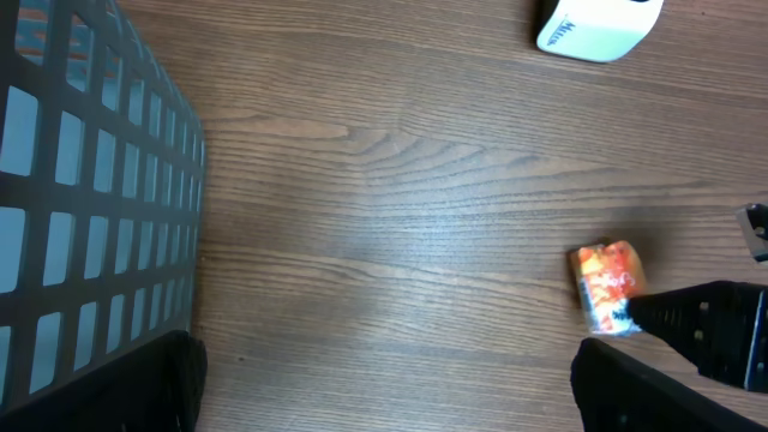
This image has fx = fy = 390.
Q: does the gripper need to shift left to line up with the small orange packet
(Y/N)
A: N.
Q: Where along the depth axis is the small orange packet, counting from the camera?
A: I'd say 34.9 cm.
